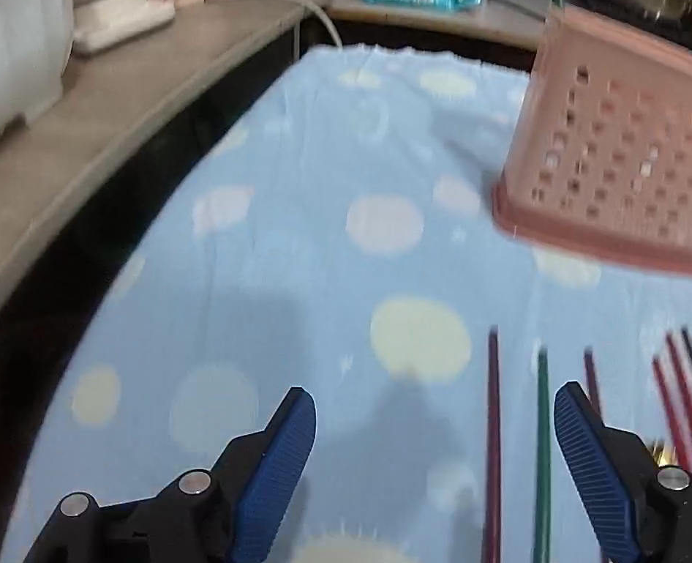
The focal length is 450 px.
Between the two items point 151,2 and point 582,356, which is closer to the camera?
point 582,356

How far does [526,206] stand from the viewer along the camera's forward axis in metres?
0.266

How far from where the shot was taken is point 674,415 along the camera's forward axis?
0.630 ft

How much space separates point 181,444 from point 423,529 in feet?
0.379

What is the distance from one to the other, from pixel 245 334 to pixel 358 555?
123 mm

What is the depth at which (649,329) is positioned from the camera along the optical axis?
231 millimetres

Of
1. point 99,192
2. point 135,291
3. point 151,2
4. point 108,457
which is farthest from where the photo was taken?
point 151,2

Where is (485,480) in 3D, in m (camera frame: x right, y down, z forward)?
(0.059, 0.090, 0.182)

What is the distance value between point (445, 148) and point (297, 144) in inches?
4.65

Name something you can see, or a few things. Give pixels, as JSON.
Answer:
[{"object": "grey wooden countertop", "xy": [29, 178]}]

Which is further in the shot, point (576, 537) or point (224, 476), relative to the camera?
point (576, 537)

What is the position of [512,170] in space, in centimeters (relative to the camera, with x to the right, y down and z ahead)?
(10.5, -7.2, 26.7)

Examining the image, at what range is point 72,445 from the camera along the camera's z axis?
0.190 meters

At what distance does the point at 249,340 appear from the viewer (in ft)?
0.756

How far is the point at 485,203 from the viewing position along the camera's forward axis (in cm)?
30.2

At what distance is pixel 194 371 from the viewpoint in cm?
21.9

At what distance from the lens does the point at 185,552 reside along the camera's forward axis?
0.060 m

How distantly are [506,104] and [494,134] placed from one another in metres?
0.072
